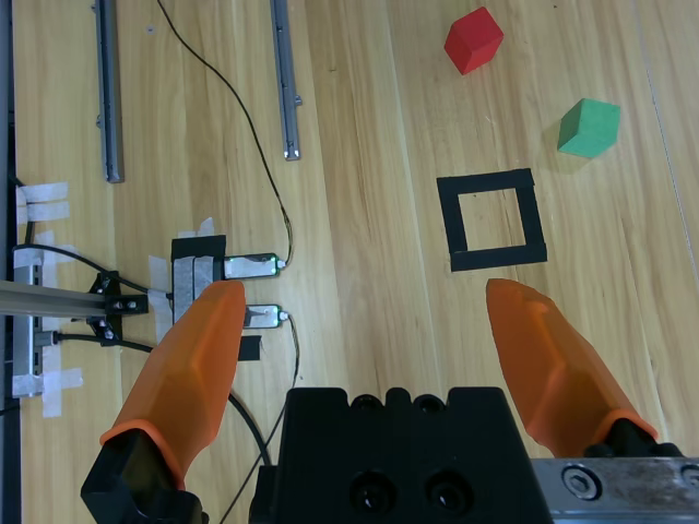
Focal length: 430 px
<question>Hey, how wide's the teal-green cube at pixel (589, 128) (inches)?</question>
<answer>about 2.2in</answer>
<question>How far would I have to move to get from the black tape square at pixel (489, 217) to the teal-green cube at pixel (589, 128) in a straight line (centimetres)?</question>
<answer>about 12.8cm</answer>
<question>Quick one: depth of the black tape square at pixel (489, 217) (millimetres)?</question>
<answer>about 451mm</answer>
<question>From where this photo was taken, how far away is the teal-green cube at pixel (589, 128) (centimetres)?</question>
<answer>about 42.2cm</answer>
